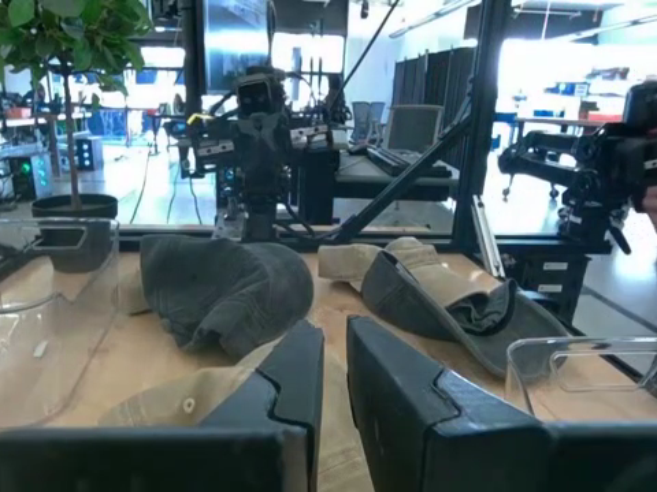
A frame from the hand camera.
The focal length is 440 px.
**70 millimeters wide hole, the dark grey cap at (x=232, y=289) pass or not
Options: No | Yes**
No

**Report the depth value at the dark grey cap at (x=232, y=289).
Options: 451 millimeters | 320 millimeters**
451 millimeters

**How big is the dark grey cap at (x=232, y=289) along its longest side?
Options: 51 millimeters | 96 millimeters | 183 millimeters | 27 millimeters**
183 millimeters

